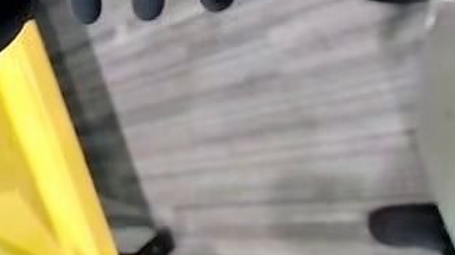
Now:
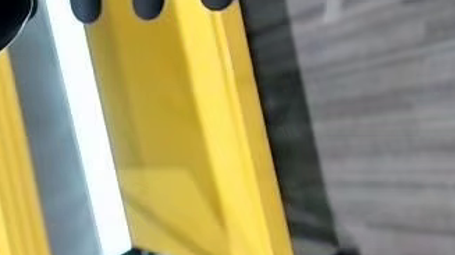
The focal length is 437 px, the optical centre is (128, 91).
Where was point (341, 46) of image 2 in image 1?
[134, 63]
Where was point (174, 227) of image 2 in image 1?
[13, 246]
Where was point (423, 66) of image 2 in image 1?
[192, 77]
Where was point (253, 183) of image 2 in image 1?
[72, 196]
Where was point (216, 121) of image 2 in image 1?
[34, 145]
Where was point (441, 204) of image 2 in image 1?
[218, 183]
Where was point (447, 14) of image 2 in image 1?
[201, 36]
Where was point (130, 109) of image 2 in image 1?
out of view
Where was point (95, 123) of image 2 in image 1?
out of view
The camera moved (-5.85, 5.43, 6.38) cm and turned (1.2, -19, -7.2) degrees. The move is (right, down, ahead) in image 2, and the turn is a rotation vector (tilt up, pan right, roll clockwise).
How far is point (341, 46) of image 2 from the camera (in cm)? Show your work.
Same point in image 1: (134, 63)
Lens distortion: small
Without the rotation = (134, 63) rotated by (-1.2, 19, 7.2) degrees = (288, 81)
Disparity in x = 288 − 341 = -53 px
Pixels from centre = 288 − 128 = 160 px
Depth = (focal length × move right − pixels from centre × move ahead) / disparity = (437 × (-5.85) − 160 × 6.38) / (-53) = (-2556.45 − 1020.8) / (-53) = -3577.25 / (-53) = 67.5 cm
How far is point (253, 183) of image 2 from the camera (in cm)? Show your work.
Same point in image 1: (72, 196)
Lens distortion: small
Without the rotation = (72, 196) rotated by (-1.2, 19, 7.2) degrees = (205, 208)
Disparity in x = 205 − 253 = -48 px
Pixels from centre = 205 − 128 = 77 px
Depth = (focal length × move right − pixels from centre × move ahead) / disparity = (437 × (-5.85) − 77 × 6.38) / (-48) = (-2556.45 − 491.26) / (-48) = -3047.71 / (-48) = 63.5 cm
